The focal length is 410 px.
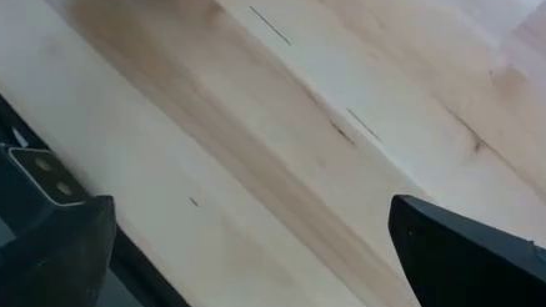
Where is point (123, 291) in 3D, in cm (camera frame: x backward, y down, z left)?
(-23.3, 8.2, 8.9)

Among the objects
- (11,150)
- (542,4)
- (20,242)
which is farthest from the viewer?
(542,4)

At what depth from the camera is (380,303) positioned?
23.5 cm

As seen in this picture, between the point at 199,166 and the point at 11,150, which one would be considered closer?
the point at 11,150

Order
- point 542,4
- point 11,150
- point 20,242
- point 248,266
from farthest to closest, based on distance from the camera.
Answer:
point 542,4, point 248,266, point 11,150, point 20,242

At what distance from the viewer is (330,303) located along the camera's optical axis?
235mm

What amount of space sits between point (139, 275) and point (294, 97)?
141 mm

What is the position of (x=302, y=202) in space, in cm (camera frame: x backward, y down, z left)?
(-24.1, 2.9, -1.7)

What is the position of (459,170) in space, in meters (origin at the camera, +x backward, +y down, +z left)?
(-0.245, 0.010, -0.105)

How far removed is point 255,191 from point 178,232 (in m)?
0.052

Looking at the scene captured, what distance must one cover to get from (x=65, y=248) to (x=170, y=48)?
198 millimetres

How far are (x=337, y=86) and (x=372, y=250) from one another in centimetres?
9.7

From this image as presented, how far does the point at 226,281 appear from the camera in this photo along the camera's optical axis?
23.5 cm

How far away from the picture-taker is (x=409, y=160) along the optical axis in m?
0.245

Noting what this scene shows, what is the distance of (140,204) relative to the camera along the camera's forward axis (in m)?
0.240

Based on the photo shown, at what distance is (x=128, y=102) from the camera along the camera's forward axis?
0.812ft

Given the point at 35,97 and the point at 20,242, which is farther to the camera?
the point at 35,97

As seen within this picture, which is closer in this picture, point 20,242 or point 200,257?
point 20,242

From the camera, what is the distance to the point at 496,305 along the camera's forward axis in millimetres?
78

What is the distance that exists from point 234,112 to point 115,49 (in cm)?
8.9

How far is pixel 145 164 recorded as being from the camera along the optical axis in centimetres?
24.3

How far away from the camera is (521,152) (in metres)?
0.246

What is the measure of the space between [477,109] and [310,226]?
0.119 metres
